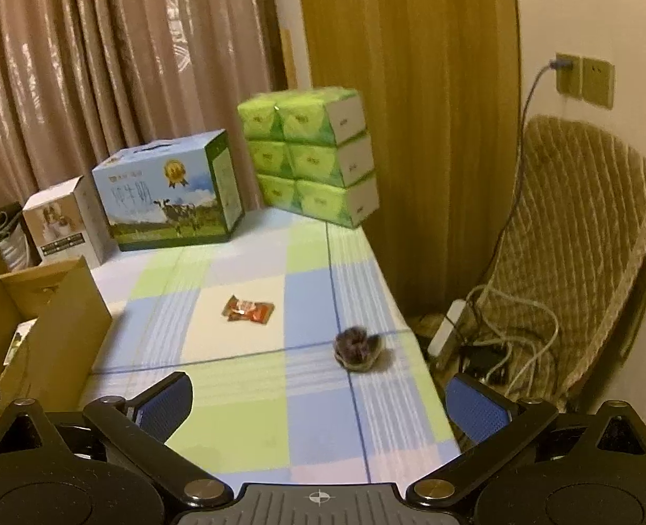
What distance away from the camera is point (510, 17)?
2.351 feet

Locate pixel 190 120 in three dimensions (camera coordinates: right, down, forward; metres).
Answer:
(-0.545, -0.590, 1.487)

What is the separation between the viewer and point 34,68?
48.36 inches

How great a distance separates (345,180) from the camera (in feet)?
2.292

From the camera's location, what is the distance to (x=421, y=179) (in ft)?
2.955

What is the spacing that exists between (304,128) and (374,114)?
0.205 m

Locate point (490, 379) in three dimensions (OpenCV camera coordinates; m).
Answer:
(0.359, 0.248, 0.762)

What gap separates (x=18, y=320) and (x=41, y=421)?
716 mm

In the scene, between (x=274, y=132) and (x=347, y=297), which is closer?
(x=347, y=297)

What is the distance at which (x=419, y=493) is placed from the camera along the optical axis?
0.179 ft

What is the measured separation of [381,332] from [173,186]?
48.3 centimetres

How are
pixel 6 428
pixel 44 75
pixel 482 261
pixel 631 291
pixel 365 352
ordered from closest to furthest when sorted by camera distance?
pixel 6 428 → pixel 365 352 → pixel 631 291 → pixel 482 261 → pixel 44 75

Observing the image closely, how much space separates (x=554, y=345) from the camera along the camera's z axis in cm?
73.2

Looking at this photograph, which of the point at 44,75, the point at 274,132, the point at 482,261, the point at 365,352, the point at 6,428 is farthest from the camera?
the point at 44,75

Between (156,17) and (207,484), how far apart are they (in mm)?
1720

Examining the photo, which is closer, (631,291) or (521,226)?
(631,291)

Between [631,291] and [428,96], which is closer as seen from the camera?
[631,291]

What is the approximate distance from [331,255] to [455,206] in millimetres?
441

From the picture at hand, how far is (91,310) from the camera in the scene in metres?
0.533

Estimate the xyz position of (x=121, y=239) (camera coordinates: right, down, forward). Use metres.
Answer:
(-0.443, -0.055, 0.788)

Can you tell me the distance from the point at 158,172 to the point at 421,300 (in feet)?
2.492

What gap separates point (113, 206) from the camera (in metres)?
0.747

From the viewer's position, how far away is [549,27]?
2.076ft
